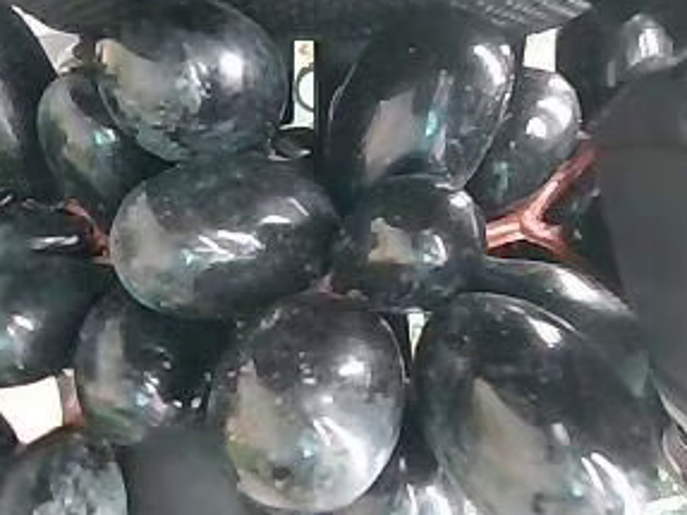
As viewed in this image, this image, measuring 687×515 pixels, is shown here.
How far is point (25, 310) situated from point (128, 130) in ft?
0.09

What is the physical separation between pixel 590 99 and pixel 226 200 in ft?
0.16

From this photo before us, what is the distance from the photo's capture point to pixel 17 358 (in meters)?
0.09

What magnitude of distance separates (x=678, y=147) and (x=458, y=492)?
4.6 centimetres

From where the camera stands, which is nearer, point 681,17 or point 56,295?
point 681,17

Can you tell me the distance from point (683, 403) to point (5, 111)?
0.08 meters

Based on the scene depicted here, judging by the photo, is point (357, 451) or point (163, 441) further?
point (163, 441)

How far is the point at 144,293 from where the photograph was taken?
7.8cm

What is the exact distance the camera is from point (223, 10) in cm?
7.4

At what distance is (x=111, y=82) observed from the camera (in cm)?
7.4

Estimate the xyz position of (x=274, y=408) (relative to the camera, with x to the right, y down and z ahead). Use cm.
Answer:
(-0.7, 1.5, 7.1)

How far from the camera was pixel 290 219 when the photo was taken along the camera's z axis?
0.259 feet

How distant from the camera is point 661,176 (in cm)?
6.5

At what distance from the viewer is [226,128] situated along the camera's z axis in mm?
77

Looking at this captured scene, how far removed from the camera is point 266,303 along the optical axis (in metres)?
0.08

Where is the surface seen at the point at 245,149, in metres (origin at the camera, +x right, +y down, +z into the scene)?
(-0.011, -0.012, 0.081)

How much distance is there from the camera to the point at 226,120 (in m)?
0.08

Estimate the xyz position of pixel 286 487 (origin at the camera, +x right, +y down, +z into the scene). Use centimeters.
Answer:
(-0.6, 2.3, 7.3)

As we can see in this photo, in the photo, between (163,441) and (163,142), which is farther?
(163,441)

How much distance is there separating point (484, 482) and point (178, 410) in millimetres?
37
